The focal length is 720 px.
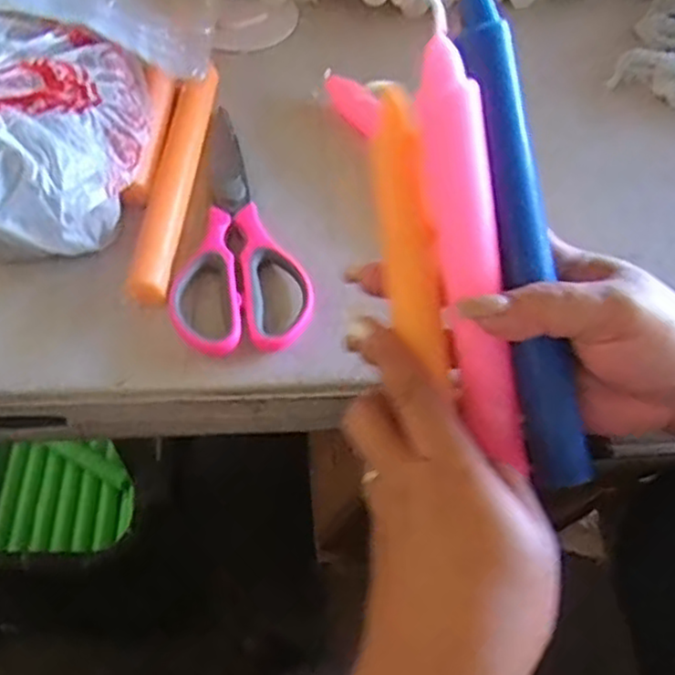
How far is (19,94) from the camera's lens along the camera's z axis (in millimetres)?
408

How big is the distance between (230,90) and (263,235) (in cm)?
16.0

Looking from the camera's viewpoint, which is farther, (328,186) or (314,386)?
(328,186)

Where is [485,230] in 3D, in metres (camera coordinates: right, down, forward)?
(0.060, -0.043, 0.288)

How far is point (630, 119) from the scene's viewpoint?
51.1 centimetres

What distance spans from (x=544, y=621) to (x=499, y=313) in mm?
113

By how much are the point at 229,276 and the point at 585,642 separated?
0.762m

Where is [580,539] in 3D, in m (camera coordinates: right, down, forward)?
(0.321, 0.267, 0.942)

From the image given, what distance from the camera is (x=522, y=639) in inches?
9.46

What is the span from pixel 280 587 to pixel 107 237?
651 mm

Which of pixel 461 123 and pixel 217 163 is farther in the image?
pixel 217 163

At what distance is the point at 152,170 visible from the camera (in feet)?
1.472

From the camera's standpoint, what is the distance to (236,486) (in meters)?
0.947

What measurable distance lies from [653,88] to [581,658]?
28.24 inches

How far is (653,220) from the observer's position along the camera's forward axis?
44.4 cm

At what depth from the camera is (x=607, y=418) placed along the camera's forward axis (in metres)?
0.306

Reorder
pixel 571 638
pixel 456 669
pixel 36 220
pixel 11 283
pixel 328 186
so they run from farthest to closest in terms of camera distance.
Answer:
pixel 571 638 → pixel 328 186 → pixel 11 283 → pixel 36 220 → pixel 456 669

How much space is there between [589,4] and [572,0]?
1.5cm

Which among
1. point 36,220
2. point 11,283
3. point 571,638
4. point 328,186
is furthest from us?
point 571,638

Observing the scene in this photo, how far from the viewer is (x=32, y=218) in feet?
1.213

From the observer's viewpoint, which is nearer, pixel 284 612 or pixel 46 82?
pixel 46 82

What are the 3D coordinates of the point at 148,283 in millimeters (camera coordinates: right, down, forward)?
(-106, -30, 403)

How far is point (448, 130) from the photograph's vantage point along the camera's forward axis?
27.7 centimetres
